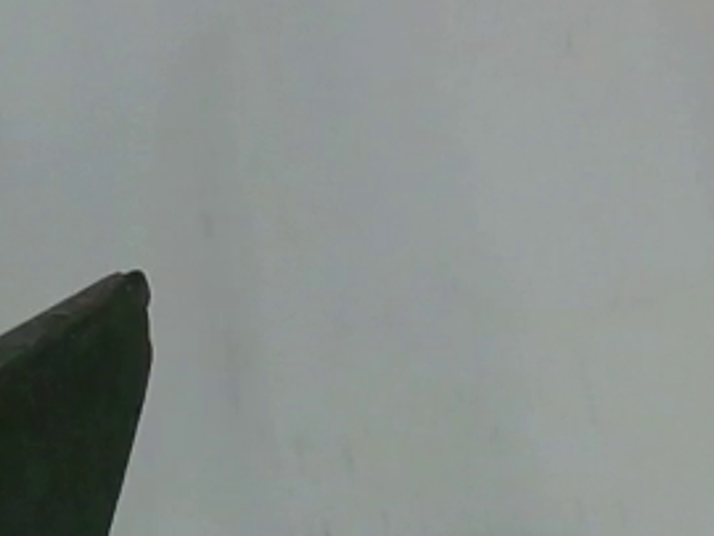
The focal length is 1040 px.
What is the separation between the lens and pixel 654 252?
1.261ft

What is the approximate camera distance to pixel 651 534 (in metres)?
0.368

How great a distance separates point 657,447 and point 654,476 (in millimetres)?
10

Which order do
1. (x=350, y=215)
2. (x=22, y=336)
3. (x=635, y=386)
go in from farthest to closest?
(x=350, y=215), (x=635, y=386), (x=22, y=336)

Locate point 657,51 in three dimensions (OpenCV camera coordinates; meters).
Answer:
(0.120, -0.086, 0.397)

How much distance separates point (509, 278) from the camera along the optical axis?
0.390 m

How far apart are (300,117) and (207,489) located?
145mm

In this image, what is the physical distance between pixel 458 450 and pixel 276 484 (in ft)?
0.221

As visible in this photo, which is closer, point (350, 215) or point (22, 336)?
point (22, 336)

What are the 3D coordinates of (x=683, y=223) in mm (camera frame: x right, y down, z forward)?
(125, -17, 384)

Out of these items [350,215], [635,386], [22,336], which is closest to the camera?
[22,336]

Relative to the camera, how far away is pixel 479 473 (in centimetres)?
37.9

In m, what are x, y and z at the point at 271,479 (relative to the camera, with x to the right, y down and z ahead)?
(-0.030, 0.076, 0.389)

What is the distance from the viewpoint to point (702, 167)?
0.387m

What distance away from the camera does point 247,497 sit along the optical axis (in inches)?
15.33

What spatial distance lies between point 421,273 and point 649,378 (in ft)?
0.305

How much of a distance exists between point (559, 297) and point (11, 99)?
23.3 cm

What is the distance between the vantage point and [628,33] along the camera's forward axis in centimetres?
40.0

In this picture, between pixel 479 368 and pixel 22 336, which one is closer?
pixel 22 336

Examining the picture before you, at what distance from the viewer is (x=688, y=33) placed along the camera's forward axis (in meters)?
0.396

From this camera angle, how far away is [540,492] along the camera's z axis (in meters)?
0.376

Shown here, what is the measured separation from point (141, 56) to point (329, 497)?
190 mm
